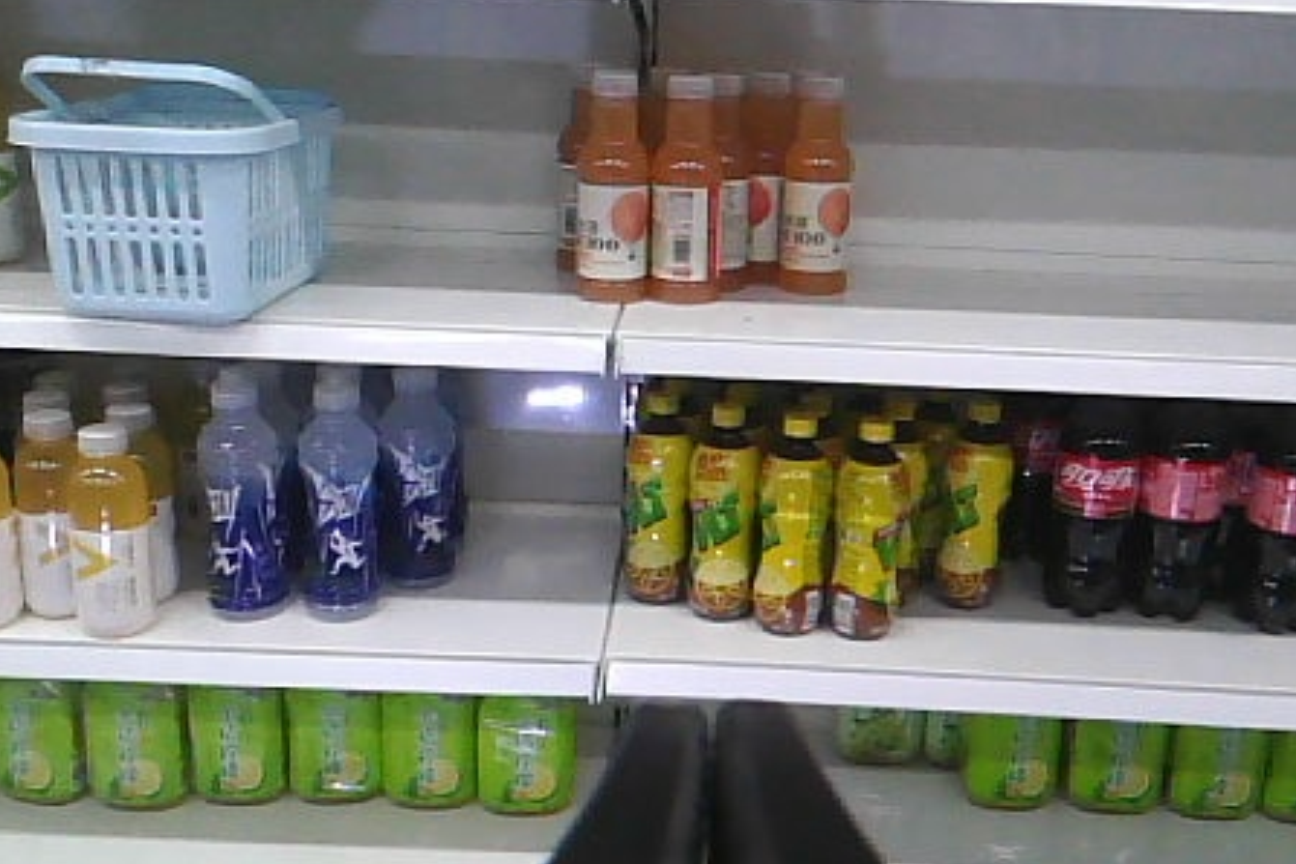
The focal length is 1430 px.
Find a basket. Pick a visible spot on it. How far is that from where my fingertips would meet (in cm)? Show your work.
Where the fingertips would meet: at (708, 808), depth ~ 12.0 cm
Basket: at (184, 184), depth ~ 109.2 cm
Ahead = object depth - fingertip depth = 109.2 - 12.0 = 97.2 cm
Right of the fingertips ~ -39.6 cm
Down from the fingertips ~ -23.3 cm
Total distance = sqrt(ahead**2 + right**2 + down**2) = sqrt(97.2**2 + (-39.6)**2 + (-23.3)**2) = 107.5 cm
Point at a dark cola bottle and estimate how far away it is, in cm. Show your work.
Position in the image: (1100, 453)
Edge pixels: (1053, 503), (1131, 510)
Size in pixels = sqrt((1131 - 1053)**2 + (510 - 503)**2) = 78 px
Real size ~ 7.1 cm
Distance = focal length * real size / size in pixels = 1430 * 7.1 / 78 = 130.2 cm
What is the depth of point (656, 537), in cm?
136.0
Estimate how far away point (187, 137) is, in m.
1.064
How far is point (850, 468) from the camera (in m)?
1.278
